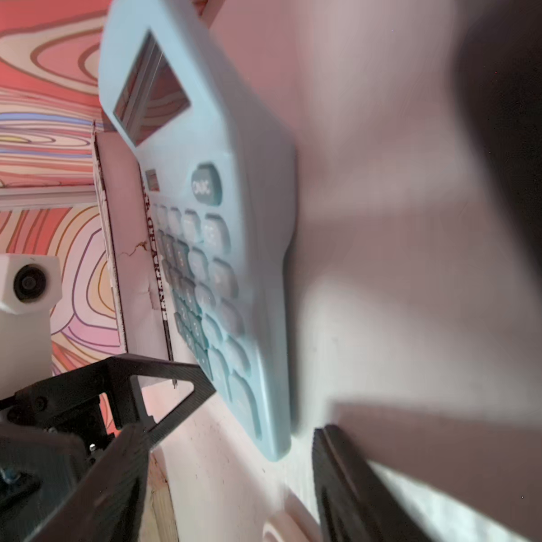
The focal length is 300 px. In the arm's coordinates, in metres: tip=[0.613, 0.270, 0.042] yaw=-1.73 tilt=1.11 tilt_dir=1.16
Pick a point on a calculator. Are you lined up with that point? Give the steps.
Calculator: pixel (211, 145)
Where the gripper would land if lowered vertically: (311, 414)
Gap right in the image ≈ -0.013 m
Gap up in the image ≈ 0.084 m
Image right, in the arm's axes = (cos(yaw), sin(yaw)) = (cos(-1.73), sin(-1.73)) = (-0.159, -0.987)
Image up, in the arm's axes = (-sin(yaw), cos(yaw)) = (0.987, -0.159)
Move = gap right · image right + gap up · image up = -0.013 · (-0.159, -0.987) + 0.084 · (0.987, -0.159) = (0.085, -0.001) m
New position = tip + move = (0.613, 0.270) + (0.085, -0.001) = (0.698, 0.269) m
Length of the move = √(0.085² + (-0.001)²) = 0.085 m
Lined up (within 0.02 m)? 0.085 ≥ 0.02, so no
